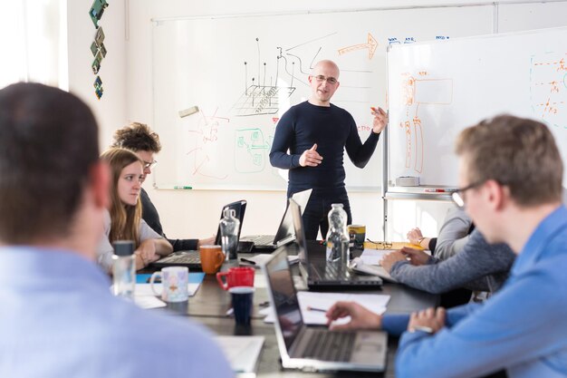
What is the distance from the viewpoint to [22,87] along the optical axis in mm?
640

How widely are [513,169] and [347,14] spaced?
323 centimetres

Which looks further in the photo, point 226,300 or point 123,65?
point 123,65

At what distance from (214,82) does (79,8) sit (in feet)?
3.41

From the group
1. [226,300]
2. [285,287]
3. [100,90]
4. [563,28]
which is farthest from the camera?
[100,90]

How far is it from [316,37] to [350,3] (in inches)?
13.1

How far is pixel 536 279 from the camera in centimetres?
97

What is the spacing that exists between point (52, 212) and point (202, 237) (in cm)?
379

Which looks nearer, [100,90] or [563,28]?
[563,28]

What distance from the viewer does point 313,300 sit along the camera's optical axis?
5.39 ft

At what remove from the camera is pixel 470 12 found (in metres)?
3.90

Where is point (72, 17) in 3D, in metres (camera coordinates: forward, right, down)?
(3.74, -1.35, -1.10)

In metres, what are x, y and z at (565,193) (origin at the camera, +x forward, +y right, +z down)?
(1.98, 0.96, 0.02)

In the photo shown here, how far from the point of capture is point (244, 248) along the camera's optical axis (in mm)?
2627

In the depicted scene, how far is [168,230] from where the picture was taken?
14.5ft

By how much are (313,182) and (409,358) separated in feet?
7.97

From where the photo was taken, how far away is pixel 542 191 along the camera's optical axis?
1.07 meters

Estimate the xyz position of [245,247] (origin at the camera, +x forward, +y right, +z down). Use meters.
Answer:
(2.63, -0.17, 0.26)

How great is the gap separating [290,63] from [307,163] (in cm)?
119

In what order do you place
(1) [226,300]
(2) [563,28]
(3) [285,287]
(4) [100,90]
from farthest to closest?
(4) [100,90], (2) [563,28], (1) [226,300], (3) [285,287]

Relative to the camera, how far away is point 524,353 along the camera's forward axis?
99cm

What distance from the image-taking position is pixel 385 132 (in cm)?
388

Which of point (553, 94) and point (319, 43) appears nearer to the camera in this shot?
point (553, 94)
